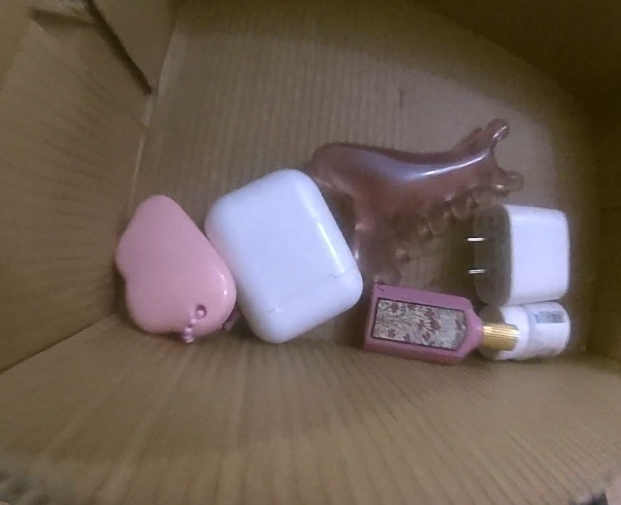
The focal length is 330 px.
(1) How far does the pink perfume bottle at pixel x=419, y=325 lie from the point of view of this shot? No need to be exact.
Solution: About 109 mm from the camera.
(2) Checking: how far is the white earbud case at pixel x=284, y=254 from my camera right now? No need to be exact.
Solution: Roughly 103 mm.
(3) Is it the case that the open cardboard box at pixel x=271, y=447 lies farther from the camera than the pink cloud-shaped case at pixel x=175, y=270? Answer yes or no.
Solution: No.
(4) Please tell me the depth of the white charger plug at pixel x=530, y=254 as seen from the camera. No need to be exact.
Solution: Roughly 111 mm from the viewpoint.
